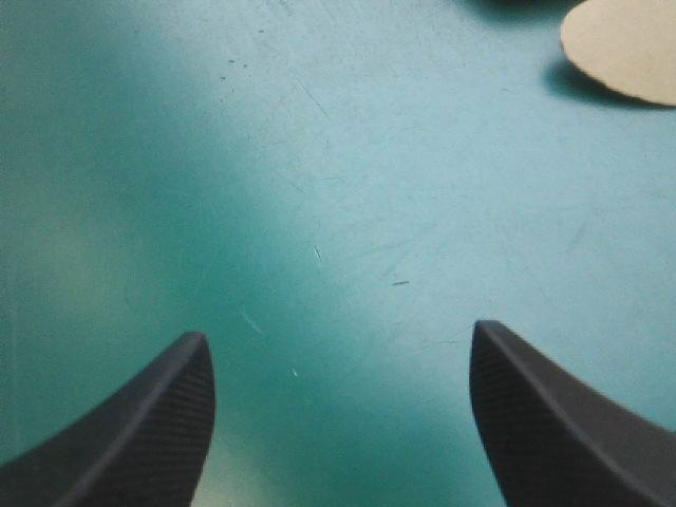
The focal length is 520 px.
required end effector move to reach the brown box at <623, 48> (centimetres) = right by 17.1; up by 6.1; forward by 22.6
